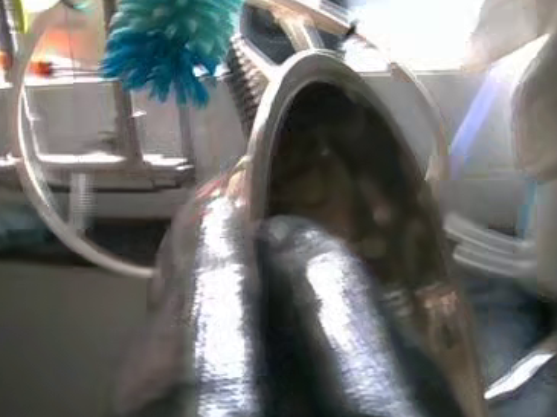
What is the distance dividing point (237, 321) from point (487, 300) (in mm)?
367

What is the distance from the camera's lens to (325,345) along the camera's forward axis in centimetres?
6.6

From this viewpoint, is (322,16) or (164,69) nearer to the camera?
(164,69)

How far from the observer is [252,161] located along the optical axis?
0.108 meters

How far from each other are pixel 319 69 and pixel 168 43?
0.446 ft

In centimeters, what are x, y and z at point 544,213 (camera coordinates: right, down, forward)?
(13.8, 0.2, 34.1)

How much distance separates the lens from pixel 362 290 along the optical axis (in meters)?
0.072

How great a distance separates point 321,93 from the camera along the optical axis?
16.9 centimetres

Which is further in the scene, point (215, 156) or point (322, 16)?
point (215, 156)

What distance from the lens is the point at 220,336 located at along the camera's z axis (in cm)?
6.2

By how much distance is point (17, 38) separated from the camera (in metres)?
0.456

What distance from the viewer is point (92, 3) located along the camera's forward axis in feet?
1.433

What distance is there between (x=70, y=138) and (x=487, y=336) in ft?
1.182

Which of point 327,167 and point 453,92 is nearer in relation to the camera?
point 327,167

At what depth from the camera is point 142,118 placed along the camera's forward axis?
461 mm

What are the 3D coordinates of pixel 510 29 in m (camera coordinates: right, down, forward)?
(0.141, -0.111, 0.395)

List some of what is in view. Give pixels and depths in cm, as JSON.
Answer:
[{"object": "shiny steel bowl", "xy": [348, 161], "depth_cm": 18.7}]

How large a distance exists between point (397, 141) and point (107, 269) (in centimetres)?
35.8
